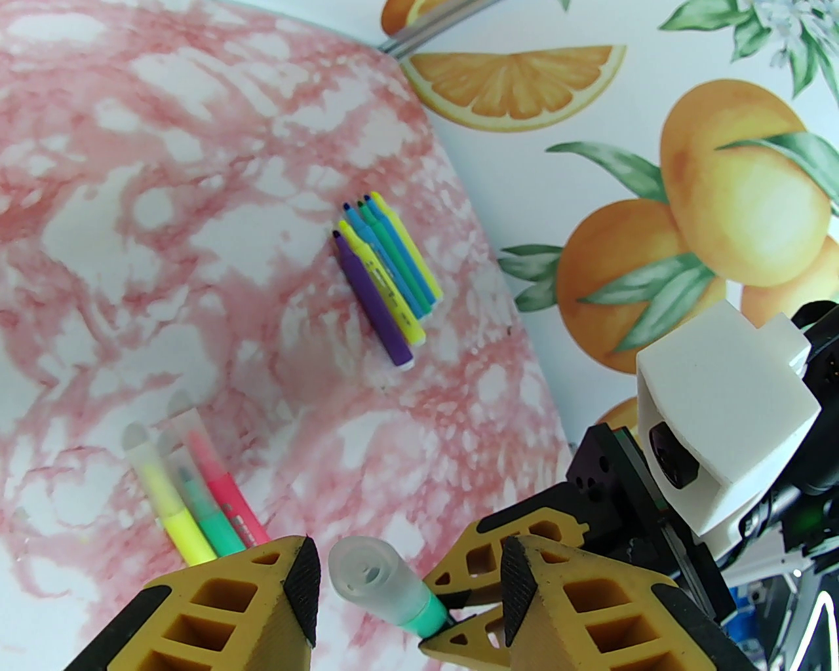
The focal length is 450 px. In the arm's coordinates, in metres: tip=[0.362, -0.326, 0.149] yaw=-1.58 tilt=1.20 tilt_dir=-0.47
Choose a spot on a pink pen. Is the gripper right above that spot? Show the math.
Pink pen: pixel (187, 422)
Going straight down, the gripper lands at: (159, 531)
Offset right in the image ~ 0.004 m
Offset up in the image ~ 0.056 m
Image right, in the arm's axes = (cos(yaw), sin(yaw)) = (cos(-1.58), sin(-1.58)) = (-0.009, -1.000)
Image up, in the arm's axes = (-sin(yaw), cos(yaw)) = (1.000, -0.009)
Move = offset right * image right + offset up * image up = 0.004 * (-0.009, -1.000) + 0.056 * (1.000, -0.009) = (0.056, -0.005) m
Goal = tip + move = (0.362, -0.326) + (0.056, -0.005) = (0.418, -0.331) m
Distance to move = sqrt(0.056**2 + (-0.005)**2) = 0.056 m
Lined up (within 0.02 m)? 0.056 >= 0.02, so no
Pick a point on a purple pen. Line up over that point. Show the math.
Purple pen: pixel (354, 268)
Going straight down, the gripper lands at: (159, 531)
Offset right in the image ~ 0.109 m
Offset up in the image ~ 0.206 m
Image right, in the arm's axes = (cos(yaw), sin(yaw)) = (cos(-1.58), sin(-1.58)) = (-0.009, -1.000)
Image up, in the arm's axes = (-sin(yaw), cos(yaw)) = (1.000, -0.009)
Move = offset right * image right + offset up * image up = 0.109 * (-0.009, -1.000) + 0.206 * (1.000, -0.009) = (0.205, -0.111) m
Goal = tip + move = (0.362, -0.326) + (0.205, -0.111) = (0.567, -0.437) m
Distance to move = sqrt(0.205**2 + (-0.111)**2) = 0.233 m
Lined up before the move (within 0.02 m)? 0.233 >= 0.02, so no
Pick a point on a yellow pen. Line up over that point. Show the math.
Yellow pen: pixel (397, 308)
Going straight down, the gripper lands at: (159, 531)
Offset right in the image ~ 0.157 m
Offset up in the image ~ 0.191 m
Image right, in the arm's axes = (cos(yaw), sin(yaw)) = (cos(-1.58), sin(-1.58)) = (-0.009, -1.000)
Image up, in the arm's axes = (-sin(yaw), cos(yaw)) = (1.000, -0.009)
Move = offset right * image right + offset up * image up = 0.157 * (-0.009, -1.000) + 0.191 * (1.000, -0.009) = (0.190, -0.159) m
Goal = tip + move = (0.362, -0.326) + (0.190, -0.159) = (0.552, -0.485) m
Distance to move = sqrt(0.190**2 + (-0.159)**2) = 0.248 m
Lined up before the move (within 0.02 m)? 0.248 >= 0.02, so no
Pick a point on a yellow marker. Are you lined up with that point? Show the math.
Yellow marker: pixel (377, 196)
Going straight down, the gripper lands at: (159, 531)
Offset right in the image ~ 0.128 m
Offset up in the image ~ 0.301 m
Image right, in the arm's axes = (cos(yaw), sin(yaw)) = (cos(-1.58), sin(-1.58)) = (-0.009, -1.000)
Image up, in the arm's axes = (-sin(yaw), cos(yaw)) = (1.000, -0.009)
Move = offset right * image right + offset up * image up = 0.128 * (-0.009, -1.000) + 0.301 * (1.000, -0.009) = (0.300, -0.131) m
Goal = tip + move = (0.362, -0.326) + (0.300, -0.131) = (0.662, -0.457) m
Distance to move = sqrt(0.300**2 + (-0.131)**2) = 0.327 m
Lined up (within 0.02 m)? 0.327 >= 0.02, so no
